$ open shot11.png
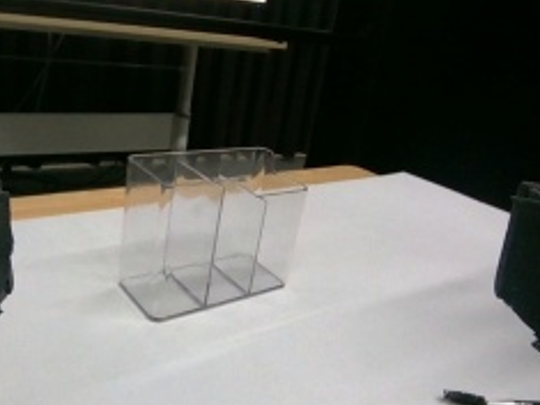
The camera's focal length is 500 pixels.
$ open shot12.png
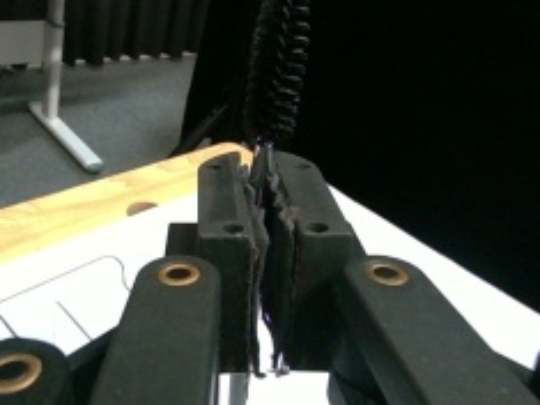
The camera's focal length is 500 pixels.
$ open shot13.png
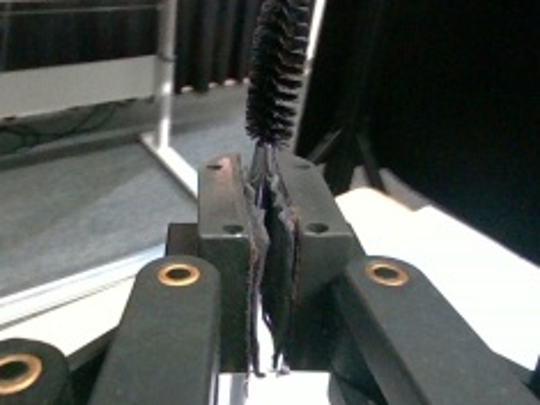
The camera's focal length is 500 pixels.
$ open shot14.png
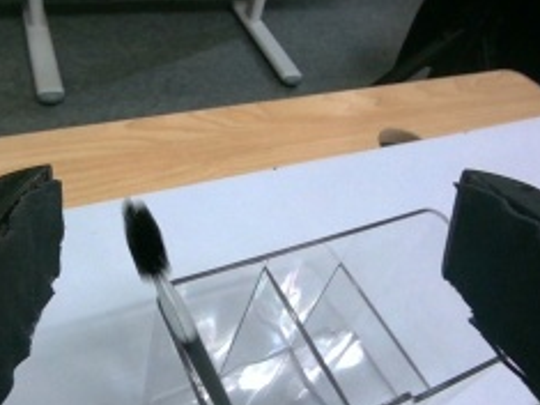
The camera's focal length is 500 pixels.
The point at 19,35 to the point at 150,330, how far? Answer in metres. approx. 1.51 metres
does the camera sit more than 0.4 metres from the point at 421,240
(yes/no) no
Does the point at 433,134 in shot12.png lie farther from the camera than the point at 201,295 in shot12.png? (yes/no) yes
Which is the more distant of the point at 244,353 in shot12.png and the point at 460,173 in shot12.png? the point at 460,173 in shot12.png
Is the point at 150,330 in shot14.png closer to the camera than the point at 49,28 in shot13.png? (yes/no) yes
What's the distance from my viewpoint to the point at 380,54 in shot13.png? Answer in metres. approx. 1.49 metres
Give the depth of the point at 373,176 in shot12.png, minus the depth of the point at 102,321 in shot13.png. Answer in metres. 0.97 metres
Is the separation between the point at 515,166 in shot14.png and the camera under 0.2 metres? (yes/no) no
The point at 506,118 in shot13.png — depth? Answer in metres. approx. 1.29 metres
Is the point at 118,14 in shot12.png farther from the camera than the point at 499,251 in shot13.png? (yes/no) yes
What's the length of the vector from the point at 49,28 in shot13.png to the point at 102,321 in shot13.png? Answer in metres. approx. 1.63 metres
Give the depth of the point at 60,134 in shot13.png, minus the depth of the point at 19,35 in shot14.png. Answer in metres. 0.52 metres
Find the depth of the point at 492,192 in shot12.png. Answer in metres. approx. 1.25 metres
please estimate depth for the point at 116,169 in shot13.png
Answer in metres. approx. 1.83 metres
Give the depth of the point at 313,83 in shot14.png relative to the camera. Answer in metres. approx. 1.61 metres
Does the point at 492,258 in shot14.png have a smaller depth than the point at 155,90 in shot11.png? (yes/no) yes
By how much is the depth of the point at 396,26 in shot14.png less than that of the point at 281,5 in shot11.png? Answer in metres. 0.41 metres
